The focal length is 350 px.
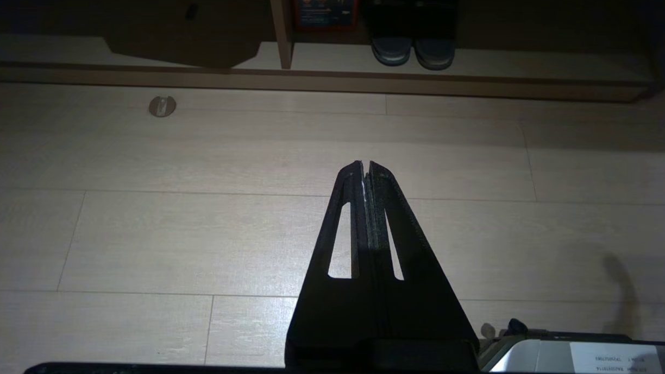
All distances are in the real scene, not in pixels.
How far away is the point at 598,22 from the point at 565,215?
1.507 ft

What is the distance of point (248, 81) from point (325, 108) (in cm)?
17.7

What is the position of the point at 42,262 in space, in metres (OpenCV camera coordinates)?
(-0.545, 0.143, 0.657)

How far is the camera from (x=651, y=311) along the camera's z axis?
656 millimetres

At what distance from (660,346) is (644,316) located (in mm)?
332

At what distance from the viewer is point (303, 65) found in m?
0.741

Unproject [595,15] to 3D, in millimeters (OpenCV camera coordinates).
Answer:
(606, -395, 802)

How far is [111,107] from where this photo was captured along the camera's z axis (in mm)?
775

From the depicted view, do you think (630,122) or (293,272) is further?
(630,122)

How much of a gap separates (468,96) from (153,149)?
705 mm

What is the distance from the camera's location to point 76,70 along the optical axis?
0.743m

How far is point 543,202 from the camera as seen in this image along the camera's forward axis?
2.387 feet

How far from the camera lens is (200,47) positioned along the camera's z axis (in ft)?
2.465

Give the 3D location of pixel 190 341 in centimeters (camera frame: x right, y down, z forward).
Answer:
(-24.9, 27.2, 61.9)

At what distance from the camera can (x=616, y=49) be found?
77.1 cm

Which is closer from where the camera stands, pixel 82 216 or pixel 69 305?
pixel 69 305

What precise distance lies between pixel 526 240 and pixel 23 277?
0.962 metres

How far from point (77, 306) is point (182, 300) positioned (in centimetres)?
18.7

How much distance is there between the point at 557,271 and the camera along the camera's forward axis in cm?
67.7

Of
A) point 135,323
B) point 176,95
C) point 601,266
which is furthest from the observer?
point 176,95

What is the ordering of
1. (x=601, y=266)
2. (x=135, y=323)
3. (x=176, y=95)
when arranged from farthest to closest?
(x=176, y=95) > (x=601, y=266) > (x=135, y=323)

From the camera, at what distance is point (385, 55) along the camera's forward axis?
28.74 inches

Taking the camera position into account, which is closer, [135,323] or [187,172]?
[135,323]
